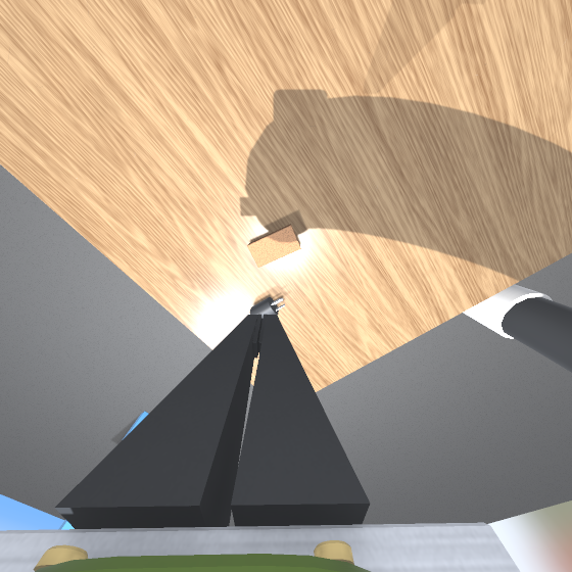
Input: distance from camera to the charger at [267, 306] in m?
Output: The charger at [267, 306] sits about 0.31 m away.
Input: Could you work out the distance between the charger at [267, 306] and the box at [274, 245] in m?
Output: That's roughly 0.10 m.
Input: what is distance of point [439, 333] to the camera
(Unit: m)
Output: Looks like 1.41 m.
